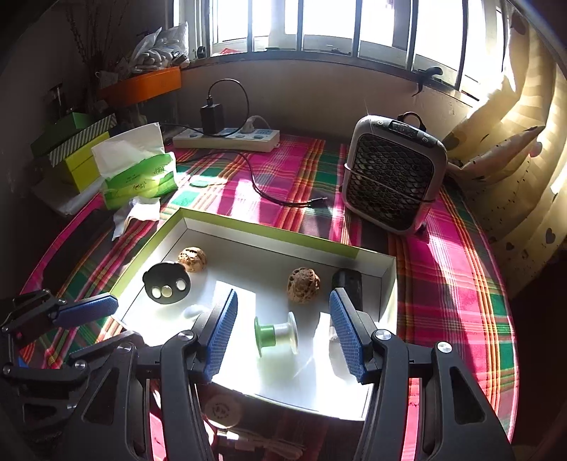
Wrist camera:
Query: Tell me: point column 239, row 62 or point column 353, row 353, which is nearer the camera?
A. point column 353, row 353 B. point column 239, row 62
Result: A. point column 353, row 353
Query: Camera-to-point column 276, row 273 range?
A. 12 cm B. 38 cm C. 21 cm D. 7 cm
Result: C. 21 cm
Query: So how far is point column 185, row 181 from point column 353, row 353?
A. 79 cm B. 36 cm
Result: B. 36 cm
